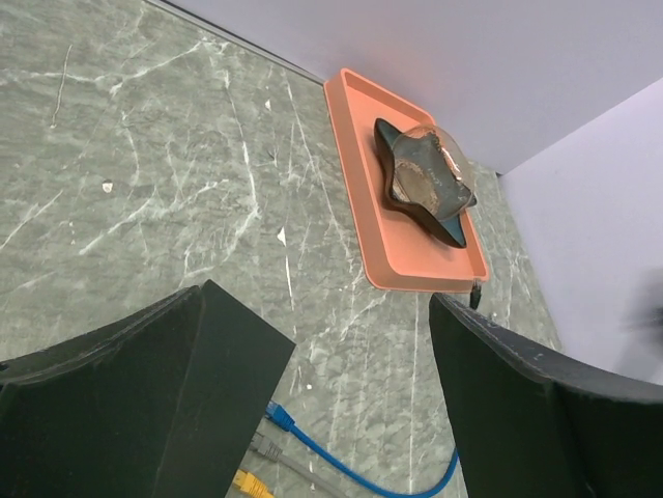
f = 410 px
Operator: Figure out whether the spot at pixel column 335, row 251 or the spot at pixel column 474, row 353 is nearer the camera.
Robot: the spot at pixel column 474, row 353
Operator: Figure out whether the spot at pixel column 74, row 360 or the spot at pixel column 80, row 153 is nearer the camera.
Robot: the spot at pixel column 74, row 360
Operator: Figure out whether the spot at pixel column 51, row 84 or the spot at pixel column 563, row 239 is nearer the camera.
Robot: the spot at pixel column 51, row 84
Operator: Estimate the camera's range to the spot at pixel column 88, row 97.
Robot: 376 mm
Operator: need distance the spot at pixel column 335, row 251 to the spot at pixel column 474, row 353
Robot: 391 mm
